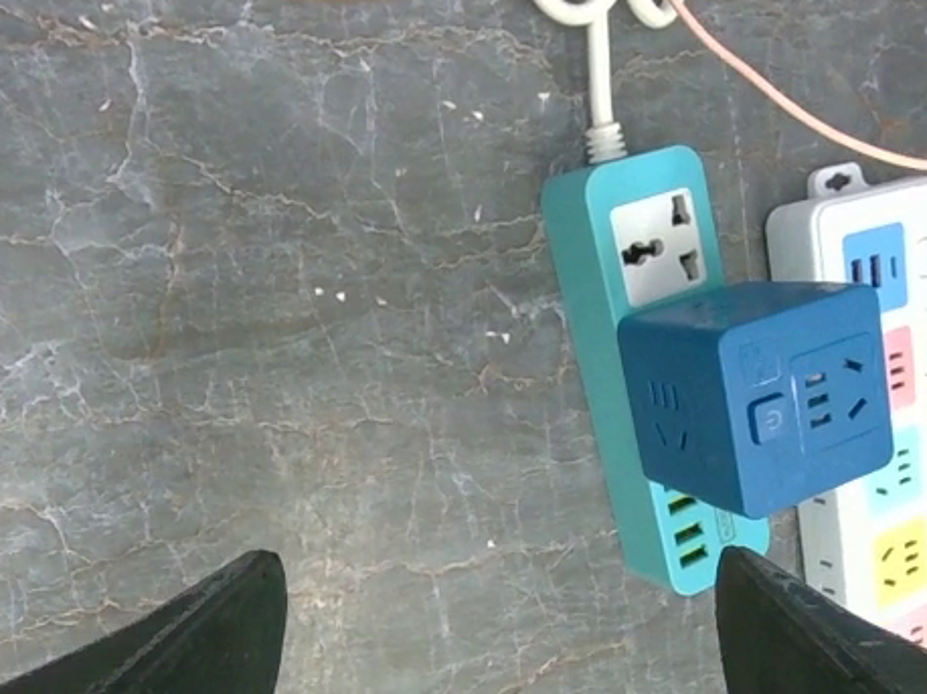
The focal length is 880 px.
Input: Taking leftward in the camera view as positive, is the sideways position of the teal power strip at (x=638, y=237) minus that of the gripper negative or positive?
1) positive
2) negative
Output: 2) negative
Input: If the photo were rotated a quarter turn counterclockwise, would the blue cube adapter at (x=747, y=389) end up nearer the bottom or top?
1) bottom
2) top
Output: 2) top
